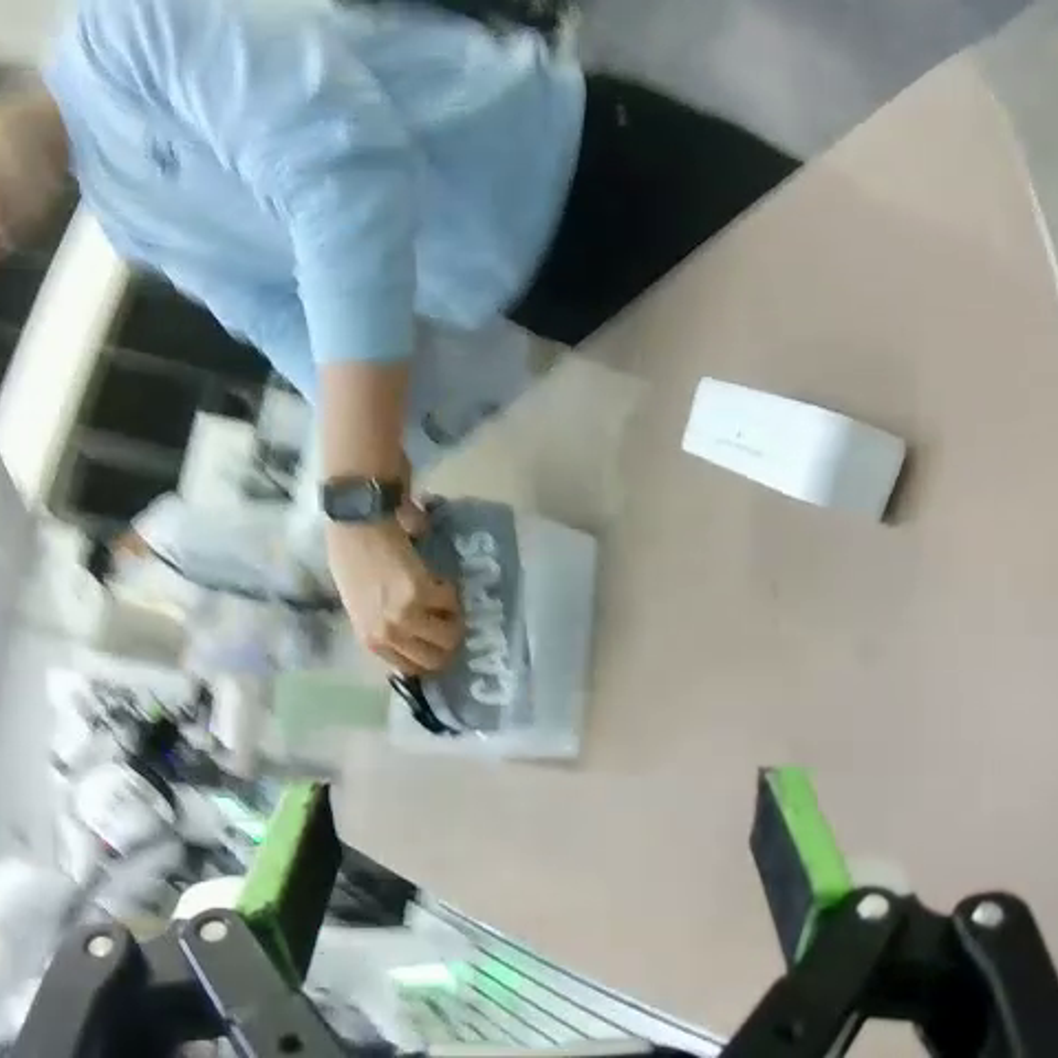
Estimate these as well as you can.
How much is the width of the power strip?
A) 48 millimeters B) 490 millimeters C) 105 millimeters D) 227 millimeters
A) 48 millimeters
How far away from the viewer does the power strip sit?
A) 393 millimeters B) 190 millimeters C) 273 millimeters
A) 393 millimeters
